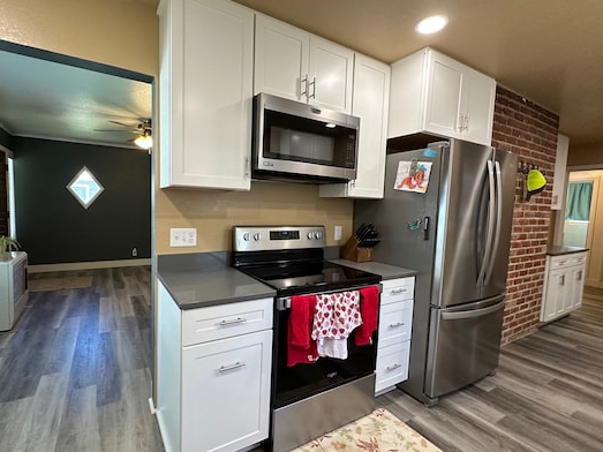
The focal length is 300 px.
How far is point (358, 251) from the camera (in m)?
2.436
